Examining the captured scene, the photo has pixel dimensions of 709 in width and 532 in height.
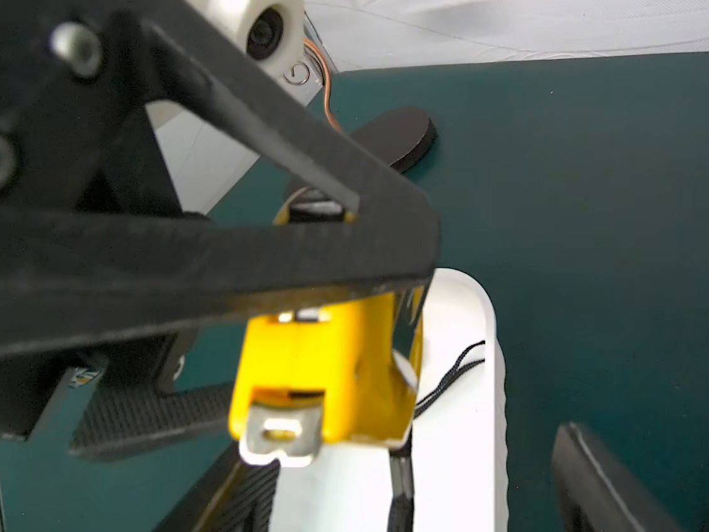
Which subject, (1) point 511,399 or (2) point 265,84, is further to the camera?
(1) point 511,399

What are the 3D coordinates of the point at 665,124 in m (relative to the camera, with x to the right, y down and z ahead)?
(0.297, -0.126, 0.363)

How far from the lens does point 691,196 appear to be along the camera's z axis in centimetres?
31.2

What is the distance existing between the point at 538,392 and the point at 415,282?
262 mm

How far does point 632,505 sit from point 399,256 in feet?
0.18

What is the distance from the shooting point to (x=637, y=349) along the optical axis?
27.4cm

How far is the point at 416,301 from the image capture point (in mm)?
103

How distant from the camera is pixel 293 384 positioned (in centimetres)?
8.0

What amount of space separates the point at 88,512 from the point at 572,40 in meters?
0.69

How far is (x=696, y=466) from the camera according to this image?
227 millimetres

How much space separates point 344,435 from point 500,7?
0.56 meters

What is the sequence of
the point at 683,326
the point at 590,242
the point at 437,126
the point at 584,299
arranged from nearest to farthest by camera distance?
the point at 683,326, the point at 584,299, the point at 590,242, the point at 437,126

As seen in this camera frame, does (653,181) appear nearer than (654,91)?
Yes

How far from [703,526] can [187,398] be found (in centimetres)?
25.6

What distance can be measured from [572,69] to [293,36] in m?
0.48

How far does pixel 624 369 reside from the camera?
27.2 centimetres

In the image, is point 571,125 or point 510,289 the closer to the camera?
point 510,289

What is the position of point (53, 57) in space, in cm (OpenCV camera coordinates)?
(-4.4, -2.9, 6.5)

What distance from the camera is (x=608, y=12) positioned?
0.42 metres

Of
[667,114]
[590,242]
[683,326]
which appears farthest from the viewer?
[667,114]

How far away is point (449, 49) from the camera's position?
59.2cm

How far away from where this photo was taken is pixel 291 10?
4.83 inches

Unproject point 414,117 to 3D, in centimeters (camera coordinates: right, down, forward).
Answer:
(8.4, -19.1, 55.8)
